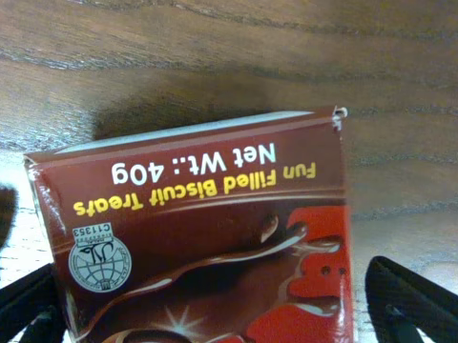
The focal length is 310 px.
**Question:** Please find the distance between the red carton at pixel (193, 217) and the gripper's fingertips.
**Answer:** 4.2 cm.

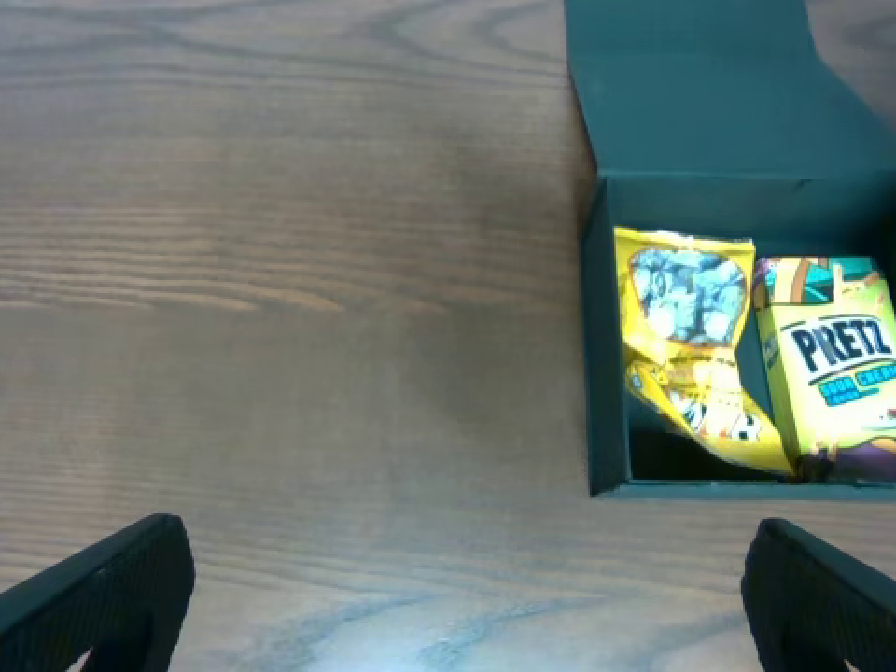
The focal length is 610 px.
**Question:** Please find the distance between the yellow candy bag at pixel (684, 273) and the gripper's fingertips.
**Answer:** 33.1 cm.

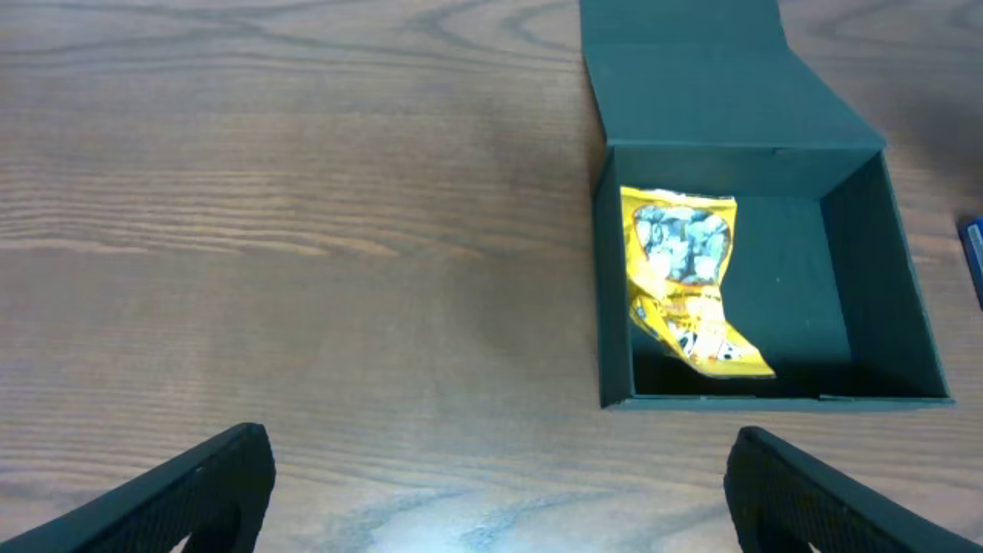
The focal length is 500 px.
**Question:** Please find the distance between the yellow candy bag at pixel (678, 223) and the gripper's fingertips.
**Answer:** 33.1 cm.

